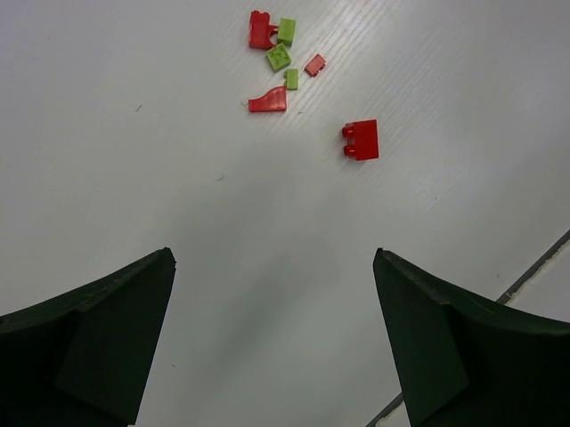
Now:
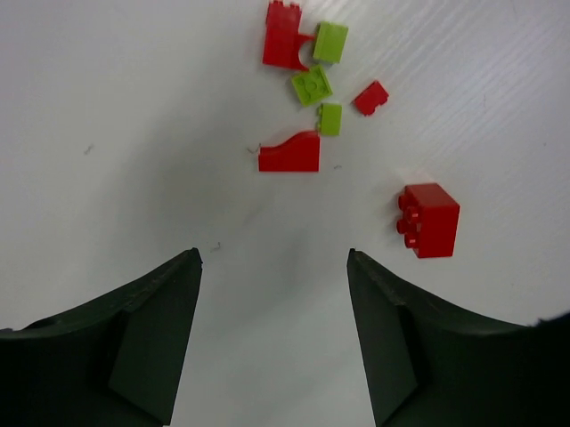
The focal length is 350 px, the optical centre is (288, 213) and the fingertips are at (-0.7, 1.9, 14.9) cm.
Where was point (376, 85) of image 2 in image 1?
[318, 57]
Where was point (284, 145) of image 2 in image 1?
[263, 96]
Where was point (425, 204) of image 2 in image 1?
[355, 124]
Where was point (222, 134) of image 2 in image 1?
[225, 94]
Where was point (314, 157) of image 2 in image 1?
[284, 103]
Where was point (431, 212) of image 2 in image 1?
[359, 126]
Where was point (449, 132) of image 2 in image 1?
[366, 85]
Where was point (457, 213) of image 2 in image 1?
[375, 127]
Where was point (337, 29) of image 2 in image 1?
[289, 21]
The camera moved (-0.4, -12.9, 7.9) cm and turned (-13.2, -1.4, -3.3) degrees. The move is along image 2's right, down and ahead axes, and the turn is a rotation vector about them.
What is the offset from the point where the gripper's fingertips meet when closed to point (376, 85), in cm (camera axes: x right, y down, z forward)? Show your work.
In image 1: (318, 57)
Lens distortion: small
Without the rotation = (318, 57) rotated by (13.2, 1.4, 3.3) degrees = (345, -51)
Shift in y = -51 - 85 = -136 px
Pixels from centre = -51 - 213 = -264 px
Depth = (focal length * move down - pixels from centre * move ahead) / shift = (350 * (-12.9) - (-264) * 7.9) / (-136) = (-4515 - (-2085.6)) / (-136) = -2429.4 / (-136) = 17.9 cm
Right of the camera = (x - centre x) * depth / focal length = (376 - 288) * 17.9 / 350 = 4.5 cm
Down from the camera = (y - centre y) * depth / focal length = (85 - 213) * 17.9 / 350 = -6.5 cm
Offset = (right, down, depth) - fingertips = (4.5, -6.5, 17.9) - (-0.7, 1.9, 14.9) = (5.2, -8.4, 3.0) cm
Would closing now pinch that exact spot? no
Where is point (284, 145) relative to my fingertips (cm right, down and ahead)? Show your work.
In image 1: (263, 96)
Lens distortion: small
Without the rotation = (263, 96) rotated by (13.2, 1.4, 3.3) degrees = (279, -4)
Shift in y = -4 - 145 = -149 px
Pixels from centre = -4 - 213 = -217 px
Depth = (focal length * move down - pixels from centre * move ahead) / shift = (350 * (-12.9) - (-217) * 7.9) / (-149) = (-4515 - (-1714.3)) / (-149) = -2800.7 / (-149) = 18.8 cm
Right of the camera = (x - centre x) * depth / focal length = (284 - 288) * 18.8 / 350 = -0.2 cm
Down from the camera = (y - centre y) * depth / focal length = (145 - 213) * 18.8 / 350 = -3.7 cm
Offset = (right, down, depth) - fingertips = (-0.2, -3.7, 18.8) - (-0.7, 1.9, 14.9) = (0.5, -5.6, 3.9) cm
Would closing now pinch that exact spot? no
